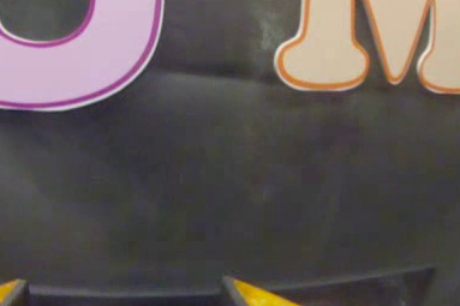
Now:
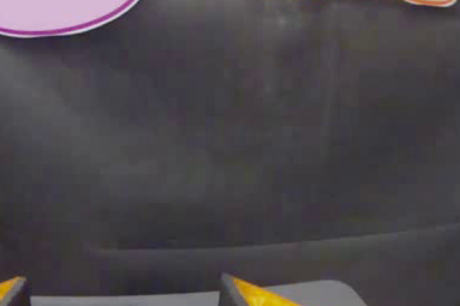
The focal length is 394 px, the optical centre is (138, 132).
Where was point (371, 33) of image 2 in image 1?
[388, 126]
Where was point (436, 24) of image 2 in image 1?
[454, 112]
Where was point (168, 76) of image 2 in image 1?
[159, 167]
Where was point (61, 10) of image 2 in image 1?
[42, 80]
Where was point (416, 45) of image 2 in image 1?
[432, 136]
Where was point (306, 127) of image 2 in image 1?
[306, 227]
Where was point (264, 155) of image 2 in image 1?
[256, 255]
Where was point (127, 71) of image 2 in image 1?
[112, 158]
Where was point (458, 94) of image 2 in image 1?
out of view
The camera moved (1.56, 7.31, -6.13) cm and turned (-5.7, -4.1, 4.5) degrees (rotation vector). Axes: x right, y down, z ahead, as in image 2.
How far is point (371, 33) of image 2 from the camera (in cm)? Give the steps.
Match in image 1: (388, 126)
Lens distortion: too large to triangulate
Depth by eye ≈ 40.9 cm
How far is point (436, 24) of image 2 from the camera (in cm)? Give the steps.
Match in image 1: (454, 112)
Lens distortion: too large to triangulate
Depth by eye ≈ 40.0 cm
